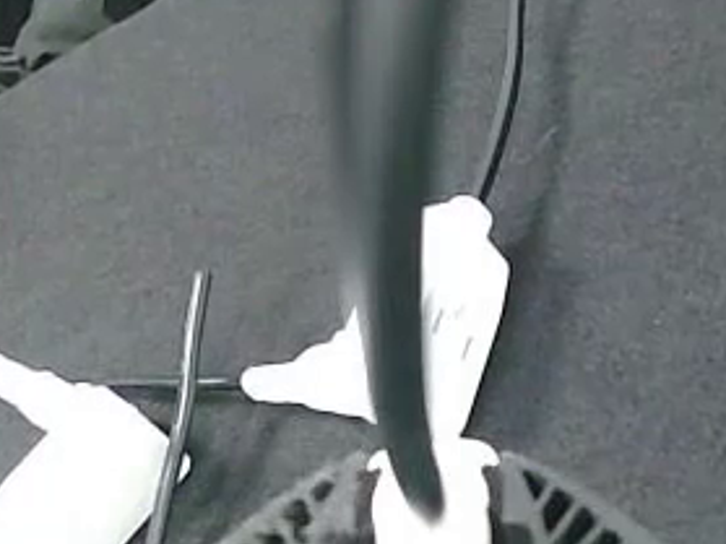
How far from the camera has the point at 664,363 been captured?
23.7 cm

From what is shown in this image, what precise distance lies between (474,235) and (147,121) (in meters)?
0.158

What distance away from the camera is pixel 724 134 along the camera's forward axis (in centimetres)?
26.4

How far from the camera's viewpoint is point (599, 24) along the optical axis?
30.7cm

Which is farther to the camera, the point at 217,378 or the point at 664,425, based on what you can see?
the point at 217,378

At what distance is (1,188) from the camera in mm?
405

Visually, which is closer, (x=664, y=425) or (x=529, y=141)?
(x=664, y=425)

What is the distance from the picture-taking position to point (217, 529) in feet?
0.902

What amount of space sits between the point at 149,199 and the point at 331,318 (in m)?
0.092

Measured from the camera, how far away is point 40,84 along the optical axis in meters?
0.432

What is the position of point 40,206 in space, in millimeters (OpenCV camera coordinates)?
(-98, -20, 387)

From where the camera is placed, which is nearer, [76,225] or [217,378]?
[217,378]

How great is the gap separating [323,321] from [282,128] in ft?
0.252

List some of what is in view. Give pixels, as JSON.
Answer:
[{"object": "black cord", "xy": [394, 27]}]

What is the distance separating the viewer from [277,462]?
278 millimetres

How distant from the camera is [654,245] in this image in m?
0.256

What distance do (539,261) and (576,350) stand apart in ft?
0.093

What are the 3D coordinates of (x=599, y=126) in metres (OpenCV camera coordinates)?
(0.058, -0.036, 0.286)
